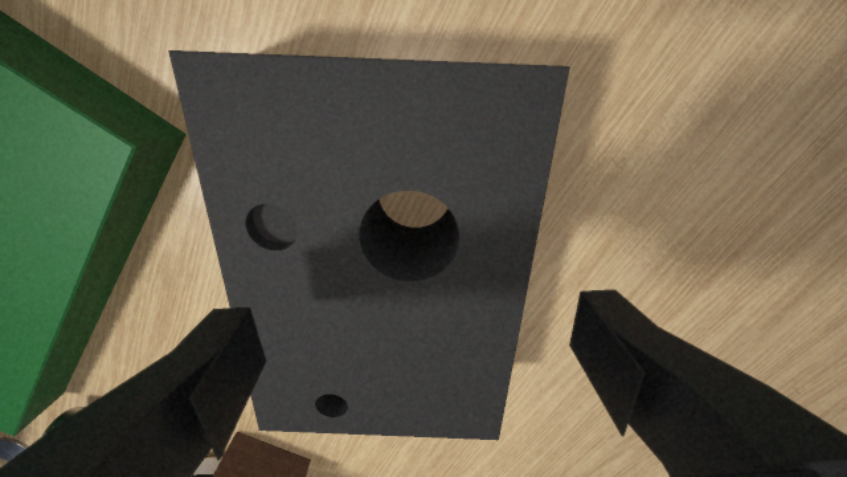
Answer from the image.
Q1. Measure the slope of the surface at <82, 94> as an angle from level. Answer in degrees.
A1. 90

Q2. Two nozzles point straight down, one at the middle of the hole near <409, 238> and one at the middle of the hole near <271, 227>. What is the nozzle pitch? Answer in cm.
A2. 4.4

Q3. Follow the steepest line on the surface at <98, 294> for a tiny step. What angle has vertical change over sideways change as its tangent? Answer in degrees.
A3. 90

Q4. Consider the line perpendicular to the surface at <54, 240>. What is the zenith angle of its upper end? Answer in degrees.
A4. 0

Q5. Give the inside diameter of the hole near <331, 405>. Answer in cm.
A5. 1.4

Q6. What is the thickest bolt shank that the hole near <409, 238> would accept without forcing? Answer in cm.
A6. 3.2

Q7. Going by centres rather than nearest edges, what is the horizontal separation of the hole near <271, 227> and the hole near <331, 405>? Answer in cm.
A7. 8.1

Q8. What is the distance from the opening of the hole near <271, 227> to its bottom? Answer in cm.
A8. 0.5

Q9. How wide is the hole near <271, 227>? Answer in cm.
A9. 1.6

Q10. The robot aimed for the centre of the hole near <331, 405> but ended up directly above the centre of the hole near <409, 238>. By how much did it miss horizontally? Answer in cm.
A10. 8.3

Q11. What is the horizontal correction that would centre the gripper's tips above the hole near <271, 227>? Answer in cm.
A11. 5.1

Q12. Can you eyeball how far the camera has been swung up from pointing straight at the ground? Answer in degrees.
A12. 25

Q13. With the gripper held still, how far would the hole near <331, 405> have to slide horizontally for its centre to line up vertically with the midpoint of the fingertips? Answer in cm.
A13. 7.1

